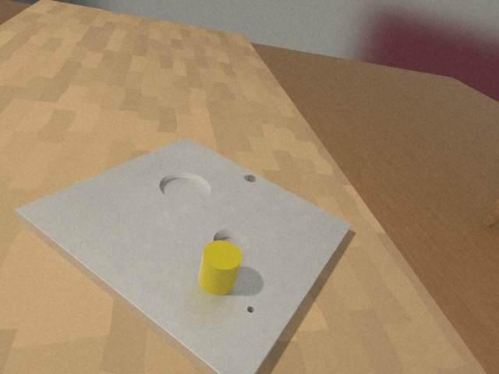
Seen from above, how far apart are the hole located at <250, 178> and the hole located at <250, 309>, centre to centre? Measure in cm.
16 centimeters
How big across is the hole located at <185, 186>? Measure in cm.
5 centimeters
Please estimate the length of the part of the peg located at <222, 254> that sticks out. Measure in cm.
3 centimeters
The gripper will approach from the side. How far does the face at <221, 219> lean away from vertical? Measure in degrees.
90°
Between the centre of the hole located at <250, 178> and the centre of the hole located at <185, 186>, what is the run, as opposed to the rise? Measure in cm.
7 centimeters
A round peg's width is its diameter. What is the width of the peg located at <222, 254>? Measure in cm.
3 centimeters
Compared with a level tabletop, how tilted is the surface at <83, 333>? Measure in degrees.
0°
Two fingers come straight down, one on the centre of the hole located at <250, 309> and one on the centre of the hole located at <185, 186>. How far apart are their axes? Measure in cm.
14 centimeters
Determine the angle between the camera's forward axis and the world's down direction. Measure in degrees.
56°
